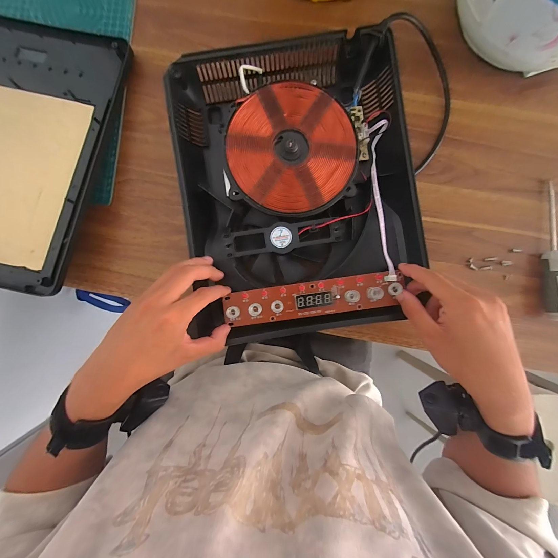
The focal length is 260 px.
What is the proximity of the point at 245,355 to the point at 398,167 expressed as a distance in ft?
1.19

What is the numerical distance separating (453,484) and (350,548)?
192 mm

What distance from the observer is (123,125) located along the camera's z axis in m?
0.35

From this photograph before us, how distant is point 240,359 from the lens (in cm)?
43.1

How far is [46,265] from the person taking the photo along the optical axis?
1.023ft

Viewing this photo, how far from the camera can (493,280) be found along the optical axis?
0.35 meters

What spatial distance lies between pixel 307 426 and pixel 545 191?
44.1 centimetres

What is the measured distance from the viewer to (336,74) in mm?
337

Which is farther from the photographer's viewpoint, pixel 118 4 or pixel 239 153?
pixel 118 4

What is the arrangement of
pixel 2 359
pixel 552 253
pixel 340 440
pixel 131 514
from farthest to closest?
pixel 2 359, pixel 552 253, pixel 340 440, pixel 131 514

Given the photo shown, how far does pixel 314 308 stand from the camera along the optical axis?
0.978 ft

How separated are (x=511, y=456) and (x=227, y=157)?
1.354ft

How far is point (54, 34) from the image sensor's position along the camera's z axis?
36.2 cm

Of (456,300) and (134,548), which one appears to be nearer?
(134,548)

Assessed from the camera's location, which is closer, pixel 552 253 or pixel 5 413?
pixel 552 253

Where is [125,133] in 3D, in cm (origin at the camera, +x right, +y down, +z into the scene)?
(-21.0, -20.0, 35.3)

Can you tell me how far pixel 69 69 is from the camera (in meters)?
0.35

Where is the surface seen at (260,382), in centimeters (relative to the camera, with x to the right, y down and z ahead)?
(-2.4, 13.8, 34.4)

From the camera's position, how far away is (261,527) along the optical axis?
0.609 ft

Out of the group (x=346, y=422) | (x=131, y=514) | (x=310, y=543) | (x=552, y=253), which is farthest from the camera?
(x=552, y=253)

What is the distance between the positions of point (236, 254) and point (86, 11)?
41.1 centimetres

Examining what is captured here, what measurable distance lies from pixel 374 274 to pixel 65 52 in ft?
1.67

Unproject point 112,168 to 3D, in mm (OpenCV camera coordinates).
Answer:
(-226, -150, 351)
